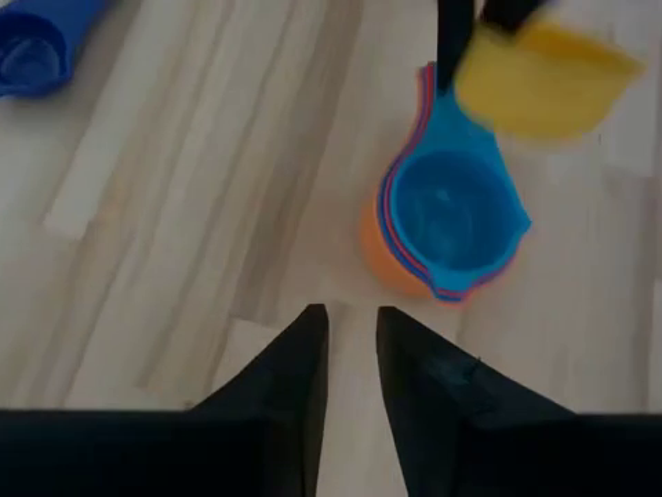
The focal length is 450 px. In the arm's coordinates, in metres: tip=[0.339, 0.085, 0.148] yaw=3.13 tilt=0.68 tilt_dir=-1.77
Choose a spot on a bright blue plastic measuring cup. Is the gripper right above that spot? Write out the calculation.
Bright blue plastic measuring cup: at (24, 42)
Where the gripper would land: (298, 370)
Offset right in the picture ≈ -0.171 m
Offset up in the picture ≈ 0.186 m
Picture right, in the arm's axes = (cos(yaw), sin(yaw)) = (cos(3.13), sin(3.13)) = (-1.000, 0.012)
Picture up, in the arm's axes = (-sin(yaw), cos(yaw)) = (-0.012, -1.000)
Move = offset right × picture right + offset up × picture up = -0.171 × (-1.000, 0.012) + 0.186 × (-0.012, -1.000) = (0.169, -0.188) m
New position = tip + move = (0.339, 0.085) + (0.169, -0.188) = (0.508, -0.103) m
Distance to move = √(0.169² + (-0.188)²) = 0.253 m
Lined up (within 0.02 m)? 0.253 ≥ 0.02, so no
